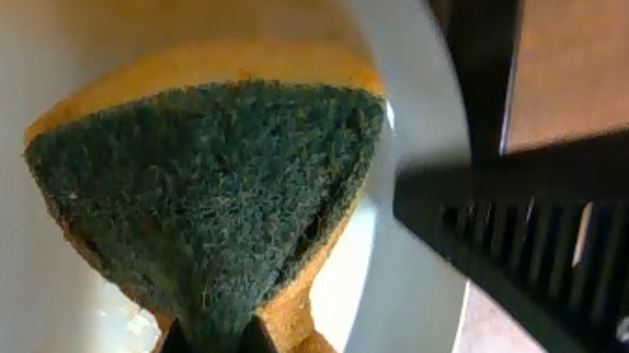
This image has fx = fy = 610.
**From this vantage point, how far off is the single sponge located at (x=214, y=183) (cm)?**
8.6 centimeters.

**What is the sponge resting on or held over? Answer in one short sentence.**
The sponge is on a white, rounded dish-like surface.

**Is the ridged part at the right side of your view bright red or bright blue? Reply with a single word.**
Black

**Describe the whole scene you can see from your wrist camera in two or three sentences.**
A sponge with a dark green scouring side and an orange-yellow soft side is against a white, rounded dish-like surface. Black gripper parts, one with ridges, show at the right, and more dark parts show at the bottom edge. A brownish surface is visible in the background on the right.

